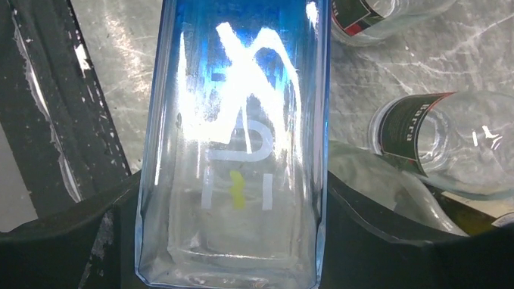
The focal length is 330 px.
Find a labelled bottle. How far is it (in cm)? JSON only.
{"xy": [464, 138], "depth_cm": 26.0}
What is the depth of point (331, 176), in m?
0.115
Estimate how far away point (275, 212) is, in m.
0.102
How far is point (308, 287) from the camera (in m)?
0.098
